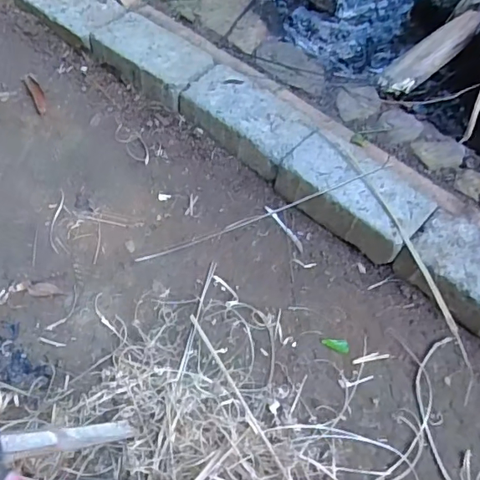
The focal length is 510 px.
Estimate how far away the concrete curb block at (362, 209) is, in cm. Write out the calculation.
Endpoints: (292, 151), (411, 236)
Actual size: about 21.9 cm
Size in the image = sqrt((411 - 292)^2 + (236 - 151)^2) = 146 px
Distance from the camera = focal length * actual size / size in the image = 510 * 21.9 / 146 = 76.5 cm
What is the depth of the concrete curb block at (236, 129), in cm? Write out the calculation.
Endpoints: (197, 80), (290, 151)
Actual size: about 19.1 cm
Size in the image = sqrt((290 - 197)^2 + (151 - 80)^2) = 117 px
Distance from the camera = focal length * actual size / size in the image = 510 * 19.1 / 117 = 83.3 cm
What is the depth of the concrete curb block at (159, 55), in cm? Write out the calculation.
Endpoints: (94, 31), (187, 86)
Actual size: about 19.0 cm
Size in the image = sqrt((187 - 94)^2 + (86 - 31)^2) = 108 px
Distance from the camera = focal length * actual size / size in the image = 510 * 19.0 / 108 = 89.7 cm
